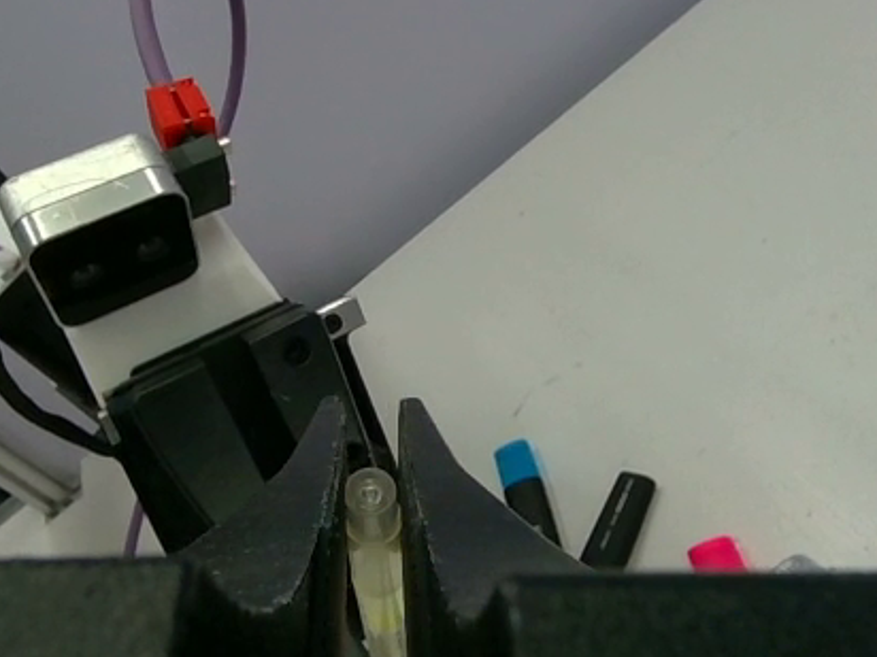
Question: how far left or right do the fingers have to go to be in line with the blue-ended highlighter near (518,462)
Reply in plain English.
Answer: The side offset from the fingertips to the blue-ended highlighter near (518,462) works out to 8.9 cm to the right.

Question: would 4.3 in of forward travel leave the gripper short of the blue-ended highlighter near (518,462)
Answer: Yes

